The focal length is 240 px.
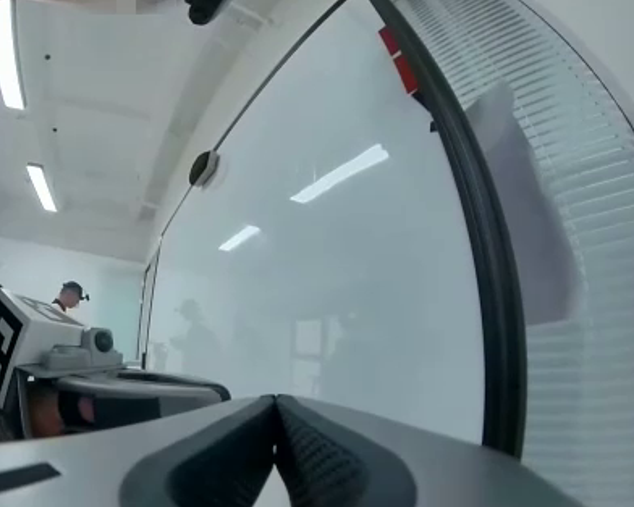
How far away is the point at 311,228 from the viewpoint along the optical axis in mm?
250

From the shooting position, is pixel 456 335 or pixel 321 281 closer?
pixel 456 335

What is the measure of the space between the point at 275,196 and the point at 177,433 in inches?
11.49

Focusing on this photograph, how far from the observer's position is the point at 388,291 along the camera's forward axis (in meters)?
0.171

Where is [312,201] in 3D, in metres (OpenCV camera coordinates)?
(-0.004, -0.055, 0.256)

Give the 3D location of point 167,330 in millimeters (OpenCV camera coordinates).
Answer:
(-456, 234, 636)

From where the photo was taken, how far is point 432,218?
6.21 inches

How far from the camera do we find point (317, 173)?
26.0 centimetres

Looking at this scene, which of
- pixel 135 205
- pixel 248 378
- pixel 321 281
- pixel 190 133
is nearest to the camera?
pixel 321 281

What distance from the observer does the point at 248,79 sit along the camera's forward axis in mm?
1480

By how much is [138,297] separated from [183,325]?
164.18 inches

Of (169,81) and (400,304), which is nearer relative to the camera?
(400,304)

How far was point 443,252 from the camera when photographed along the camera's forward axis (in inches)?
5.81

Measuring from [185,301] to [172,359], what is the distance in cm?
18.7

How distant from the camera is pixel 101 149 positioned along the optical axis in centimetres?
234.5

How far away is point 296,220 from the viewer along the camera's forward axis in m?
0.271

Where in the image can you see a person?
[70,294]

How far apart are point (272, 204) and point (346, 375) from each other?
22.8 cm
